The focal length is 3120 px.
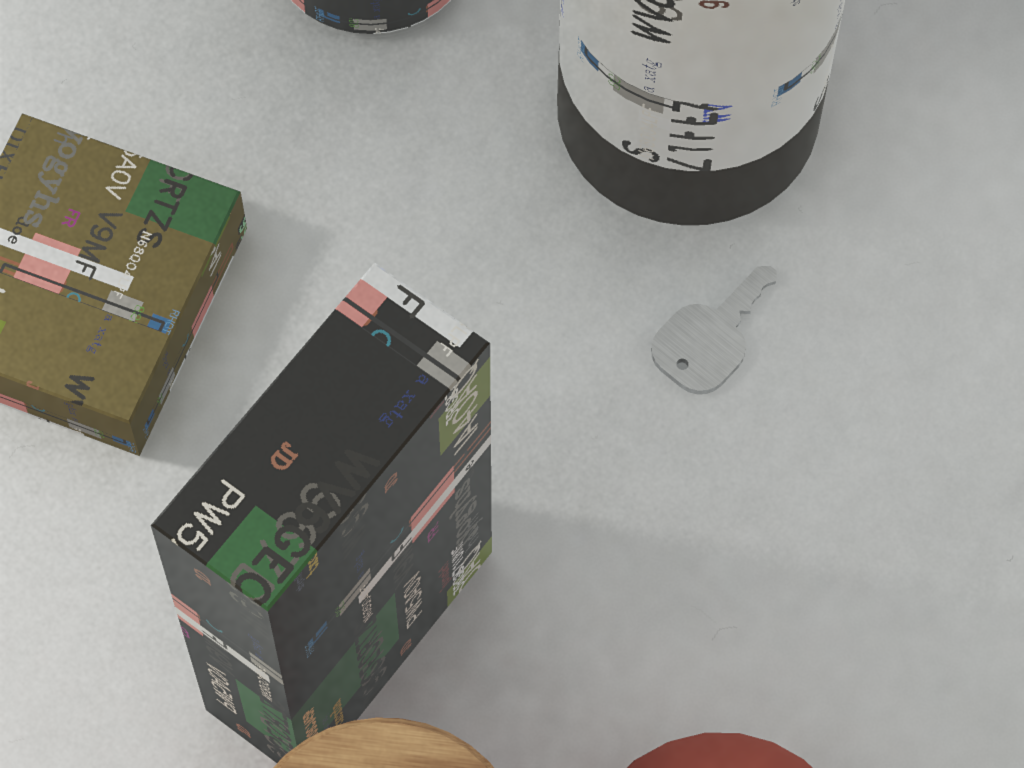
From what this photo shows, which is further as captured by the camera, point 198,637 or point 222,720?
point 222,720

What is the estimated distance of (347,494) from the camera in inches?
31.95

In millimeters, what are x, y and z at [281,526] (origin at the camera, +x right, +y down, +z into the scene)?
(-60, 37, 808)

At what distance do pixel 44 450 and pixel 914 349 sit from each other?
11.08 inches

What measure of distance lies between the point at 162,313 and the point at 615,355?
0.146 meters

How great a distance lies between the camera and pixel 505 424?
99.9 cm

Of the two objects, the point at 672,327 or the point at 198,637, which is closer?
the point at 198,637

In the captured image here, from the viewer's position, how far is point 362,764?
832 mm

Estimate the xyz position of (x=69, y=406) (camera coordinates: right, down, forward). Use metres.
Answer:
(-0.138, 0.007, 0.975)

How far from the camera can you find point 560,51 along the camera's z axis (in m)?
0.996

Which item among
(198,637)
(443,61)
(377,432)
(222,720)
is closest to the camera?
(377,432)

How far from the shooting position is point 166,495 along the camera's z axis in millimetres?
989

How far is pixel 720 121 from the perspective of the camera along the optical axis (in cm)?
95.8

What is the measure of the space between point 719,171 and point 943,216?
86 mm

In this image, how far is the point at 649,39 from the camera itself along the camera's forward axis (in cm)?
91.9

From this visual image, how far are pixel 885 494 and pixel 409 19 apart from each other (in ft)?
0.739

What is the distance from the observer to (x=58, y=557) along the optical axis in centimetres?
98.1
